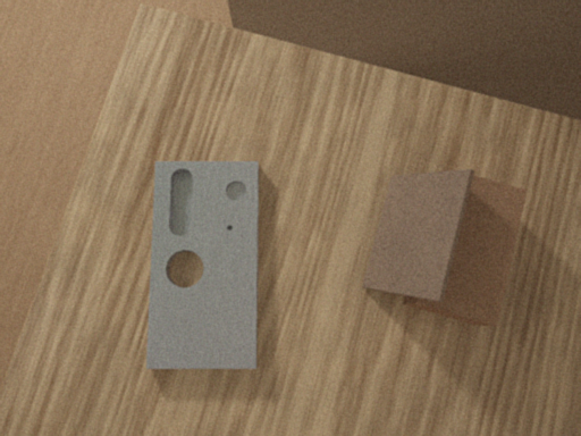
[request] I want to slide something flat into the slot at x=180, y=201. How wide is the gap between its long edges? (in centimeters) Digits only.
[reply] 2.3
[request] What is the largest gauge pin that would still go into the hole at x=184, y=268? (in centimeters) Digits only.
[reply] 4.0
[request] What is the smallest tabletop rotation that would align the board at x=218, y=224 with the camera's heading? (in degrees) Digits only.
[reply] 0
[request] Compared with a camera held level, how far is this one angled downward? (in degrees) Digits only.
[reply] 80
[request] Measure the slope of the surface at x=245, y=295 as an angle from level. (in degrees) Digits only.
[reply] 0
